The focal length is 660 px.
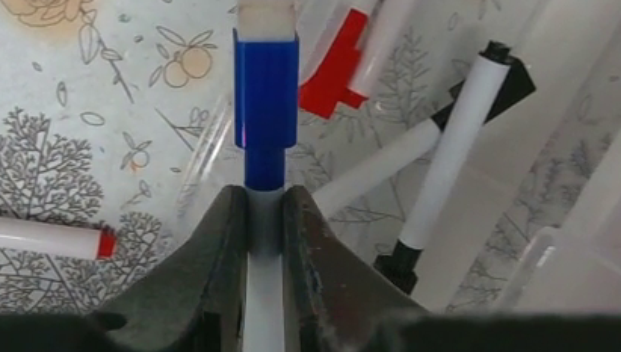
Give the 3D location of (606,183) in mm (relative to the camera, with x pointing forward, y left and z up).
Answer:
(172, -75, -2)

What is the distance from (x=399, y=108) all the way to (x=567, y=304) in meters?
0.088

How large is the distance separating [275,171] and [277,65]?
0.023 meters

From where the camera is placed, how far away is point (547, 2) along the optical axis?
226mm

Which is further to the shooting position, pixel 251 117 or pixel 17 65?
pixel 17 65

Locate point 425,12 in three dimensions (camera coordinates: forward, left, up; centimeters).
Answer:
(21.8, -3.8, 5.5)

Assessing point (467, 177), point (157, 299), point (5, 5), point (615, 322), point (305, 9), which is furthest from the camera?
point (467, 177)

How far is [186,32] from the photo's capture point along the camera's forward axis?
201 millimetres

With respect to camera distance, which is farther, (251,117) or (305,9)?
(305,9)

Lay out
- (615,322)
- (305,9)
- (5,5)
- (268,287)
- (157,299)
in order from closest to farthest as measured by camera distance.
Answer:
(615,322)
(157,299)
(268,287)
(5,5)
(305,9)

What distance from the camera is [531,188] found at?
9.90 inches

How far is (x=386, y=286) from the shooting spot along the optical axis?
0.294 ft

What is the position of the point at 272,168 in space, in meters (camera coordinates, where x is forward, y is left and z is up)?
(0.130, 0.008, 0.002)

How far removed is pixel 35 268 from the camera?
8.53 inches

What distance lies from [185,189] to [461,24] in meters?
0.109

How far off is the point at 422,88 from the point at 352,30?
41 mm

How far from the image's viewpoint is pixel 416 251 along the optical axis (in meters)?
0.223

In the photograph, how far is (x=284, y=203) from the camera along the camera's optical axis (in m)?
0.131

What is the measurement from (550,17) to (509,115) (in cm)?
3.7

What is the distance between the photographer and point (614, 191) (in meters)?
0.170

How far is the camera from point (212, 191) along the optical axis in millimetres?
222

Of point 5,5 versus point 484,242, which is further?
point 484,242

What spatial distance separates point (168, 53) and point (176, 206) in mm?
52
